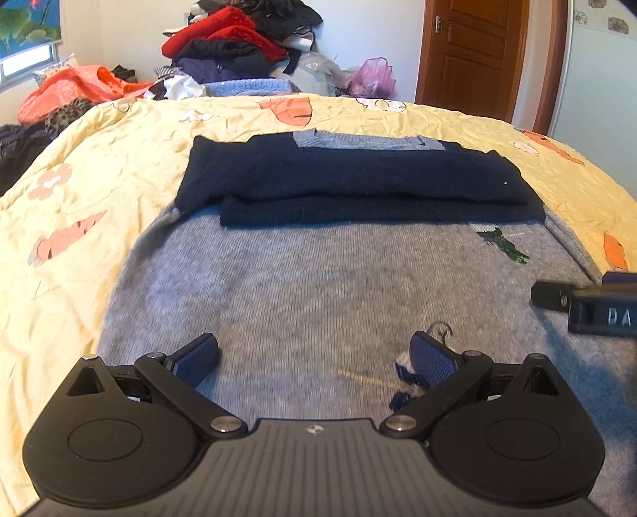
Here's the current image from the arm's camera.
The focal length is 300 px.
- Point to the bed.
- <99, 167>
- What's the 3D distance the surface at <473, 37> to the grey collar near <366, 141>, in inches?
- 88.5 inches
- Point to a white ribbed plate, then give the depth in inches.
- This photo doesn't show any white ribbed plate.
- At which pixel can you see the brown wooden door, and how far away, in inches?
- <473, 55>, 63.6 inches
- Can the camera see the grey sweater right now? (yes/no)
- Yes
